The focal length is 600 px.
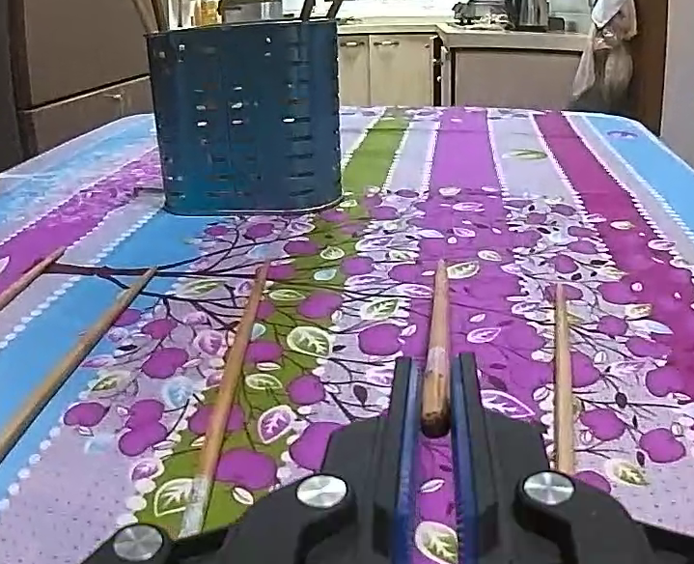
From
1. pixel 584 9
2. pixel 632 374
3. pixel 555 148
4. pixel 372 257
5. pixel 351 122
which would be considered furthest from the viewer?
pixel 584 9

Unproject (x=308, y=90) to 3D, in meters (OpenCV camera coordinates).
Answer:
(-0.030, -0.135, 0.406)

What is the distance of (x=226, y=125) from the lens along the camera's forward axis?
0.419 m

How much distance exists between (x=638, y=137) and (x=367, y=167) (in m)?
0.344

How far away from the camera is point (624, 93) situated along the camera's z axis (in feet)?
4.881

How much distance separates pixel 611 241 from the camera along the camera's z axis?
0.365m

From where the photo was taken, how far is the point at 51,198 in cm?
51.9

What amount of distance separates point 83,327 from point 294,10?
11.572ft

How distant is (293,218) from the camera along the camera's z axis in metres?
0.433

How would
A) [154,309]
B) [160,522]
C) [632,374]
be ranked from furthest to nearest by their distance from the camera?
1. [154,309]
2. [632,374]
3. [160,522]

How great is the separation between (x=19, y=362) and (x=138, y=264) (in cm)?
12.0

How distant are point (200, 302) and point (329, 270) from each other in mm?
79

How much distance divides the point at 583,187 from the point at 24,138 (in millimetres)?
976

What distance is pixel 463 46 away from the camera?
1.678 metres

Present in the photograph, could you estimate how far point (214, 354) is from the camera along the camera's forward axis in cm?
27.8

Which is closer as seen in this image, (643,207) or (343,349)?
(343,349)

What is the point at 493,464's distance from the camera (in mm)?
84

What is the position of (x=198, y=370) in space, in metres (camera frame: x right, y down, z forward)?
(-0.069, 0.041, 0.266)

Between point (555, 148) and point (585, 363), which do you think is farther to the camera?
point (555, 148)

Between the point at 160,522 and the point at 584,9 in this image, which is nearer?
the point at 160,522

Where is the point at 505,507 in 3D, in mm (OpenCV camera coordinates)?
(20, 31, 74)

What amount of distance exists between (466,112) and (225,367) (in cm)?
60.7

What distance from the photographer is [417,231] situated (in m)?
0.399
